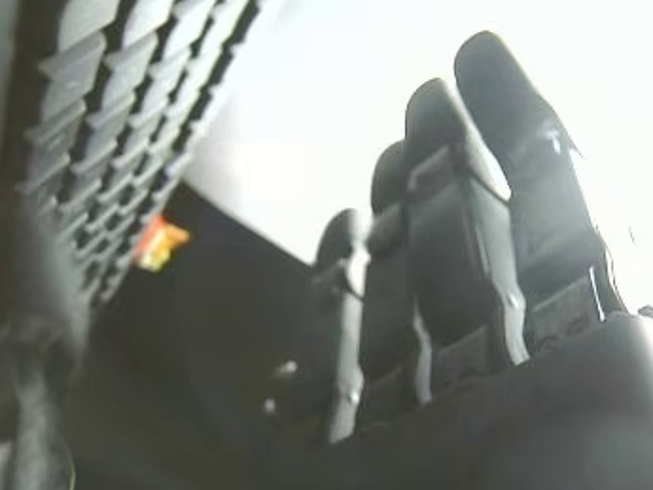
Input: Is it the case that the surface at (271, 127) is closer to the camera than the surface at (42, 16)? Write 1 for yes and 0 for no.
Output: 0
Input: What is the true 3D distance from the surface at (42, 16) to the surface at (578, 16) (centimetres)? Digits only.
Output: 38.6
Input: The surface at (67, 61) is how far from the camera (centimetres)? Digits only.
Output: 11.7
Input: How distant is the surface at (67, 61) from the surface at (315, 139) (centimetres)? Digits only.
Output: 40.5
Input: Give me the range from the camera to the surface at (578, 16). In centimetres, please. Digits only.
Output: 41.2
Input: Pick the farther one: the surface at (315, 139) or the surface at (449, 14).
Output: surface at (315, 139)
Input: How far apart, point to point, are the surface at (301, 97) and the surface at (449, 14) (centimetres)? Digits only.
Output: 12.6
Input: Find the depth of the surface at (301, 97). In centimetres, please. Digits only.
Output: 49.6
